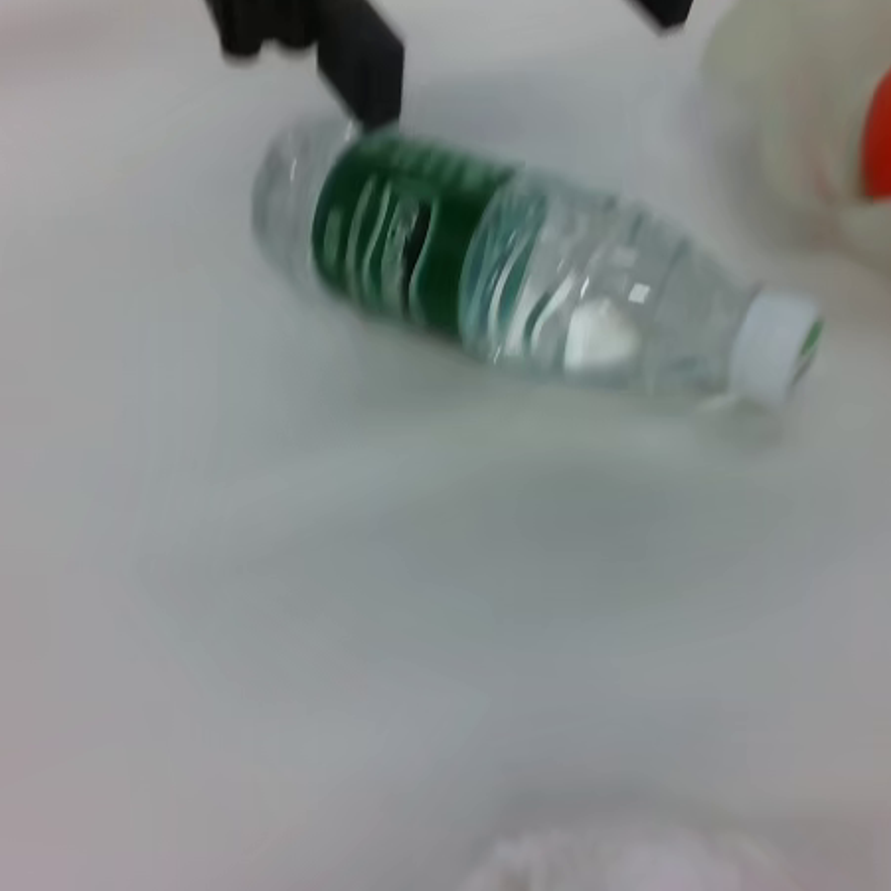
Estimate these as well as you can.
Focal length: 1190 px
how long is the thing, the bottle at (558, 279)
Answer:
About 6.9 inches
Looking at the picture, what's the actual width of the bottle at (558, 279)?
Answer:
About 2.3 inches
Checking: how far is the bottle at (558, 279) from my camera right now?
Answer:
About 13.4 inches
